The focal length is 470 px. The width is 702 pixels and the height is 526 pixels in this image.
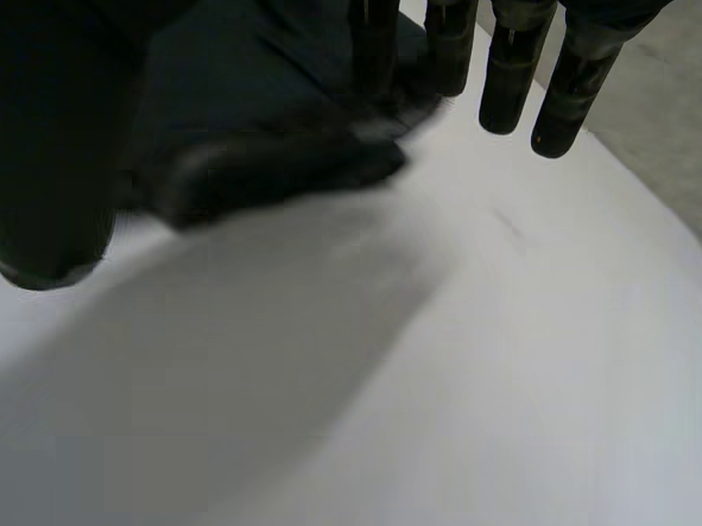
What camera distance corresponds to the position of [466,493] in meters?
0.192

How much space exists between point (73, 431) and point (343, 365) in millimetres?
98

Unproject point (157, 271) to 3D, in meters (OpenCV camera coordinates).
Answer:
(-0.072, 0.003, 0.174)

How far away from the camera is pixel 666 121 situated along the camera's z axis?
1.869ft

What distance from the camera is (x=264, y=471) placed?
15.5 cm

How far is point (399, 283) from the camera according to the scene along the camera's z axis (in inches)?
9.26

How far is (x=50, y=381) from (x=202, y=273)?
0.062m

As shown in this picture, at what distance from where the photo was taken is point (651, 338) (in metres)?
0.354

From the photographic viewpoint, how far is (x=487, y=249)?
292 millimetres

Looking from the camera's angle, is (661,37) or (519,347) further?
(661,37)

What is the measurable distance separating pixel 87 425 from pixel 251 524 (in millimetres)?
58

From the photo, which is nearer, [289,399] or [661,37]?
[289,399]

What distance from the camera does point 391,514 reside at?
0.558 ft

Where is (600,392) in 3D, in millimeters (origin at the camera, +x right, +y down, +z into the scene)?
(150, 78, 279)

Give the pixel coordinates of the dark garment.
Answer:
(276,97)

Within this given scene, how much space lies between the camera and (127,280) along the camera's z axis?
16.6cm

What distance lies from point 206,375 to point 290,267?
0.061 metres

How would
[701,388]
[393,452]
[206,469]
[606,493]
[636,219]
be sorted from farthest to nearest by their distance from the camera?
[636,219]
[701,388]
[606,493]
[393,452]
[206,469]
